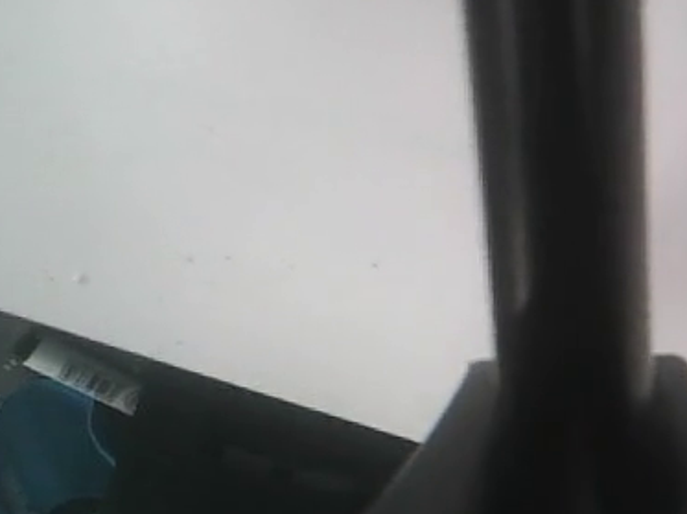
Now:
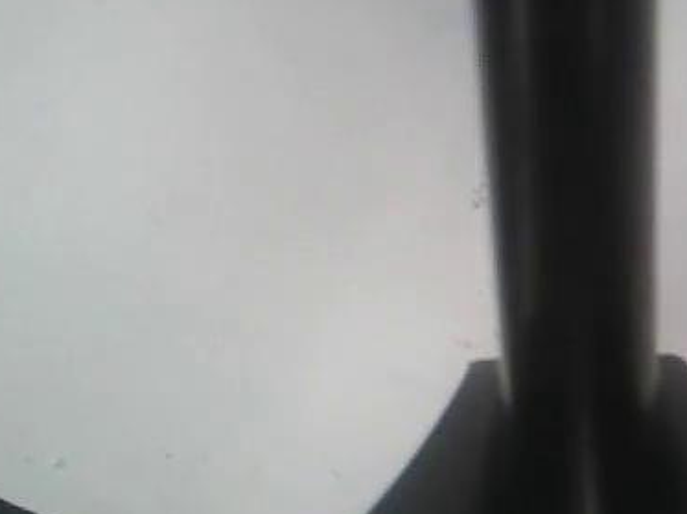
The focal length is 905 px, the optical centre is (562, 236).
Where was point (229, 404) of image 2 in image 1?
[245, 197]
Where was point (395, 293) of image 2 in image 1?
[400, 37]
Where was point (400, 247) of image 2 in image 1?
out of view
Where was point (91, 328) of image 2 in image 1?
[76, 122]
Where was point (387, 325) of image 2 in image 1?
[399, 80]
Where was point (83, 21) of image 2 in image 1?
out of view
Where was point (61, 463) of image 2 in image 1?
[92, 280]
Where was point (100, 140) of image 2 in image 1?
out of view
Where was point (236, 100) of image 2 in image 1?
out of view
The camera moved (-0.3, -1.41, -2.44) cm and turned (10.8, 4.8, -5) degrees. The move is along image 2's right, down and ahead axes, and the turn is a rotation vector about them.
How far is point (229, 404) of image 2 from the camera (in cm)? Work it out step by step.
Match in image 1: (245, 197)
Lens distortion: small
Corrected for the turn = (245, 197) rotated by (-10.8, -4.8, 5) degrees = (152, 338)
Shift in x = 152 - 229 = -77 px
Pixels from centre = 152 - 562 = -410 px
Depth = (focal length * move right - pixels from centre * move ahead) / shift = (905 * (-0.3) - (-410) * (-2.44)) / (-77) = (-271.5 - 1000.4) / (-77) = -1271.9 / (-77) = 16.5 cm
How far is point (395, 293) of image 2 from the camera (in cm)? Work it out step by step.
Match in image 1: (400, 37)
Lens distortion: small
Corrected for the turn = (400, 37) rotated by (-10.8, -4.8, 5) degrees = (336, 192)
Shift in y = 192 - 293 = -101 px
Pixels from centre = 192 - 236 = -44 px
Depth = (focal length * move down - pixels from centre * move ahead) / shift = (905 * (-1.41) - (-44) * (-2.44)) / (-101) = (-1276.05 - 107.36) / (-101) = -1383.41 / (-101) = 13.7 cm
